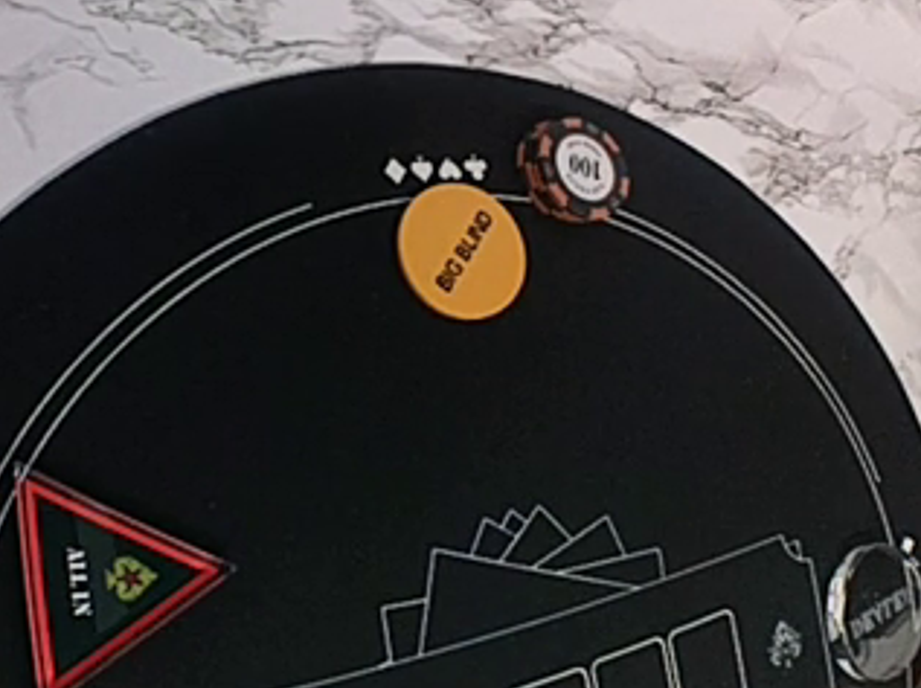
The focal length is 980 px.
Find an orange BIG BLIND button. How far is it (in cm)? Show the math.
Position in the image: (457, 239)
Opposite edges: (461, 184), (461, 317)
Size in pixels = 317 − 184 = 133 px
Real size ≈ 4.8 cm
Depth = focal length × real size ÷ size in pixels = 980 × 4.8 ÷ 133 = 35.4 cm
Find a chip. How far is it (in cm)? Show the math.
Position in the image: (573, 166)
Opposite edges: (557, 121), (591, 223)
Size in pixels = √((591 − 557)² + (223 − 121)²) = 108 px
Real size ≈ 4.0 cm
Depth = focal length × real size ÷ size in pixels = 980 × 4.0 ÷ 108 = 36.3 cm
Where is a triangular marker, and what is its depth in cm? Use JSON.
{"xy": [108, 579], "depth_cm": 25.8}
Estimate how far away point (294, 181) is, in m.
0.322
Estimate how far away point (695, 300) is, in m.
0.377
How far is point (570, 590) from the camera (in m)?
0.316
